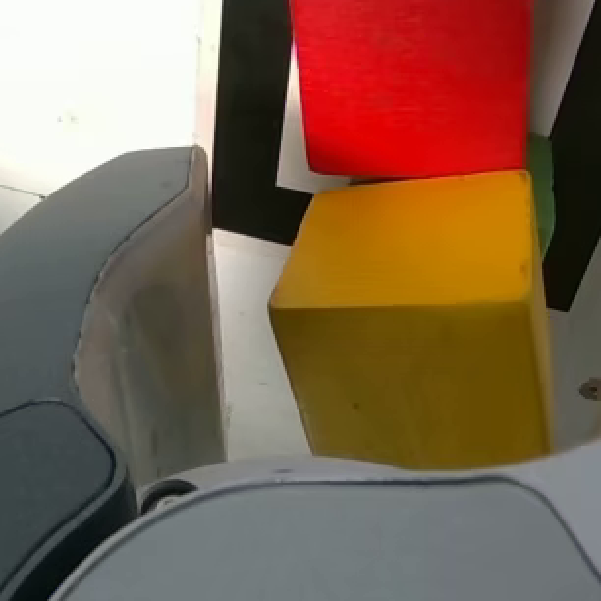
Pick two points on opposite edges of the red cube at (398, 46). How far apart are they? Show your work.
Physical span ≈ 4.0 cm
Endpoints: (293, 46), (531, 46)
Span in the image = 531 - 293 = 238 px
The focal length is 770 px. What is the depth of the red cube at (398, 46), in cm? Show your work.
Depth = focal length · physical span / span in the image = 770 · 4.0 / 238 = 12.9 cm
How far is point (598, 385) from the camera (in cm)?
20.4
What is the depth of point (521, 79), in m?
0.13
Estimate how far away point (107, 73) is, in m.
0.20
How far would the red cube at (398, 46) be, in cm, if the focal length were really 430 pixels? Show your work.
Depth = focal length · physical span / span in the image = 430 · 4.0 / 238 = 7.2 cm
